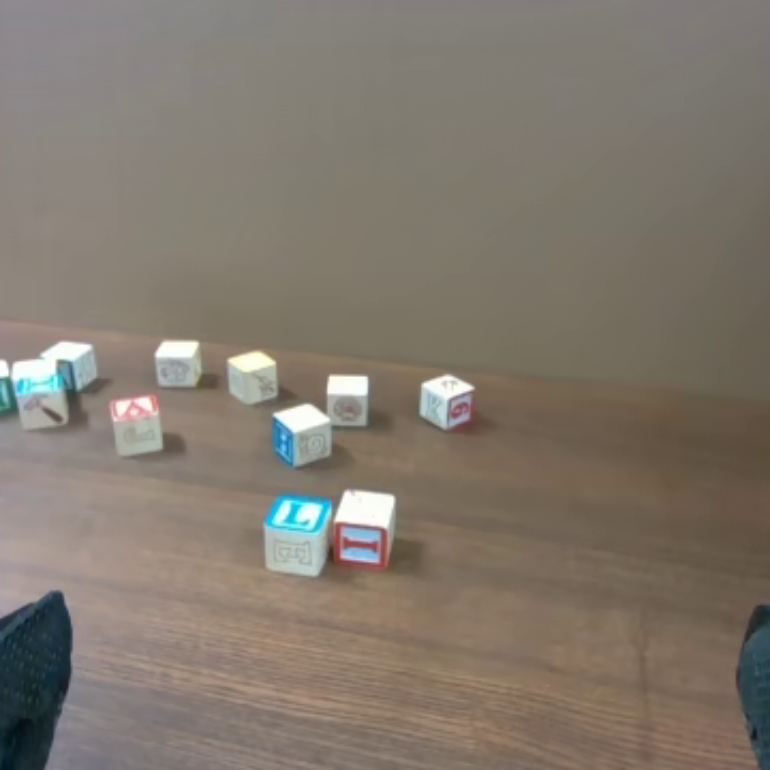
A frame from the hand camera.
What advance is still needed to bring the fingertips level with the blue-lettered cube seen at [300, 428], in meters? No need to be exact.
~0.34 m

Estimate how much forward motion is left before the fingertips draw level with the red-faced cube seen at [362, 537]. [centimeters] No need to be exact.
~24 cm

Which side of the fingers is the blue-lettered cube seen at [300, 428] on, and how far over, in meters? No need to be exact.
left 0.07 m

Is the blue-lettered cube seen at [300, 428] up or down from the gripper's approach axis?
down

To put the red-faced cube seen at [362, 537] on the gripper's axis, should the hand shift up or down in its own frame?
down

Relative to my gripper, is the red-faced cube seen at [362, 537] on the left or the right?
left

